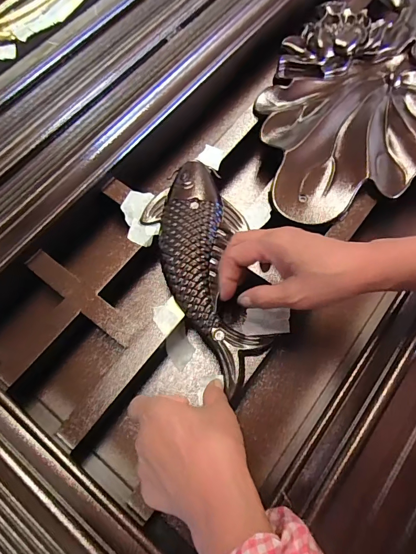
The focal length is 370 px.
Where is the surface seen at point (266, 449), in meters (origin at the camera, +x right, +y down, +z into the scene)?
(0.062, 0.180, 0.382)

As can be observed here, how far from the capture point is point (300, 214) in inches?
16.58

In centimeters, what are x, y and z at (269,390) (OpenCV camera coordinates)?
(6.7, 12.5, 40.2)

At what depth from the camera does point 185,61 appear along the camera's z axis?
49.2 cm

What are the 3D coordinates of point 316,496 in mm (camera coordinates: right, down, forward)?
(88, 177, 296)

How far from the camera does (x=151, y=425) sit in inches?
11.00

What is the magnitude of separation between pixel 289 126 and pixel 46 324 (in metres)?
0.380

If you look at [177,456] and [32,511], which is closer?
[177,456]

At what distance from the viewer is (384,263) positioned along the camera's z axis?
285 mm

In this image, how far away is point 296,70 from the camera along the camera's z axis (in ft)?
1.659

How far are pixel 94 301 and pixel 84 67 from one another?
0.334 metres

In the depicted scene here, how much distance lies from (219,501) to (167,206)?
1.003ft

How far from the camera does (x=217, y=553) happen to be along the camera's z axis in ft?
0.683

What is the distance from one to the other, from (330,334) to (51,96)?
18.42 inches

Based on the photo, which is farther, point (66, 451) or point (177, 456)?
point (66, 451)

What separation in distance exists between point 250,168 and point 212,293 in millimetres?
212

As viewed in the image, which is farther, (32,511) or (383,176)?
(383,176)

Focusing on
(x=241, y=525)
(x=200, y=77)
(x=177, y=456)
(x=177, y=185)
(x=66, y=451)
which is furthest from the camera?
(x=200, y=77)

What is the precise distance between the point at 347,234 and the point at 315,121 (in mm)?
160

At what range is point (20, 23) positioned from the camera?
56.1 centimetres

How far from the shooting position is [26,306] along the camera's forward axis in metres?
0.423

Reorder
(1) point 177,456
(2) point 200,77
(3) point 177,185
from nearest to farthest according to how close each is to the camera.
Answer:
(1) point 177,456 < (3) point 177,185 < (2) point 200,77

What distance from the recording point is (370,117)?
1.537 ft
